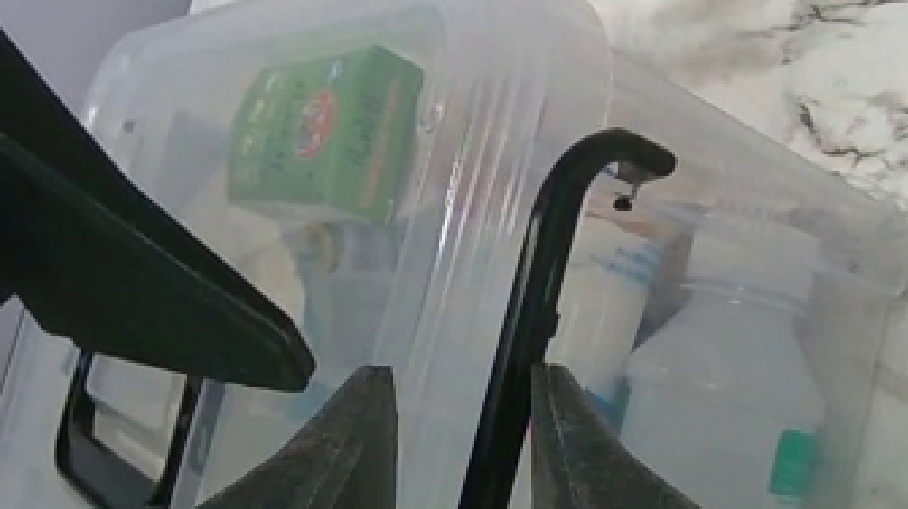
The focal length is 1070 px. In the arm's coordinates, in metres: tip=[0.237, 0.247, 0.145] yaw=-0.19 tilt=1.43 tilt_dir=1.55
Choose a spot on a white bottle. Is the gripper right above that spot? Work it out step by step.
White bottle: at (727, 407)
Spot straight below the gripper: (506, 401)
Error right in the picture ≈ -0.038 m, after correcting for the viewing angle (in raw pixels, the point is right of the landing spot)
Error up in the picture ≈ 0.030 m
Picture right, in the arm's axes = (cos(yaw), sin(yaw)) = (cos(-0.19), sin(-0.19)) = (0.982, -0.189)
Picture up, in the arm's axes = (-sin(yaw), cos(yaw)) = (0.189, 0.982)
Move = error right × picture right + error up × picture up = -0.038 × (0.982, -0.189) + 0.030 × (0.189, 0.982) = (-0.032, 0.037) m
New position = tip + move = (0.237, 0.247) + (-0.032, 0.037) = (0.205, 0.284) m
Distance to move = √((-0.032)² + 0.037²) = 0.049 m
Lined up (within 0.02 m)? 0.049 ≥ 0.02, so no
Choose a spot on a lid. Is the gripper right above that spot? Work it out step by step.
Lid: at (776, 263)
Spot straight below the gripper: (506, 401)
Error right in the picture ≈ -0.025 m, after correcting for the viewing angle (in raw pixels, the point is right of the landing spot)
Error up in the picture ≈ 0.065 m
Picture right, in the arm's axes = (cos(yaw), sin(yaw)) = (cos(-0.19), sin(-0.19)) = (0.982, -0.189)
Picture up, in the arm's axes = (-sin(yaw), cos(yaw)) = (0.189, 0.982)
Move = error right × picture right + error up × picture up = -0.025 × (0.982, -0.189) + 0.065 × (0.189, 0.982) = (-0.012, 0.069) m
New position = tip + move = (0.237, 0.247) + (-0.012, 0.069) = (0.225, 0.316) m
Distance to move = √((-0.012)² + 0.069²) = 0.070 m
Lined up (within 0.02 m)? 0.070 ≥ 0.02, so no
